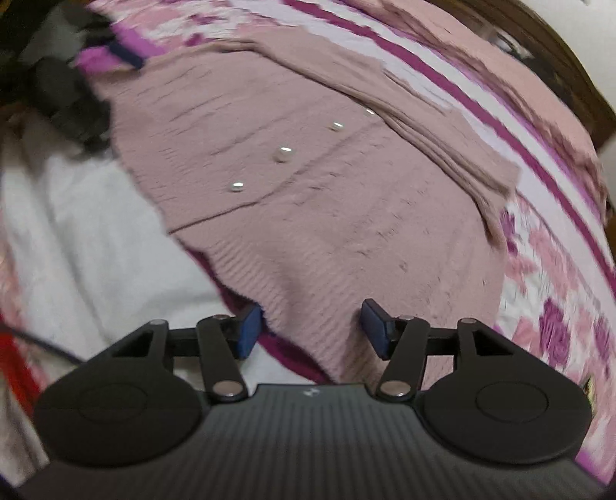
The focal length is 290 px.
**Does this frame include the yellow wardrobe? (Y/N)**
N.

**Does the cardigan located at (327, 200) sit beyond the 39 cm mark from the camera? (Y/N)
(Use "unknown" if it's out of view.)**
N.

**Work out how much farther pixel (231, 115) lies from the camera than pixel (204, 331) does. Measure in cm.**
15.5

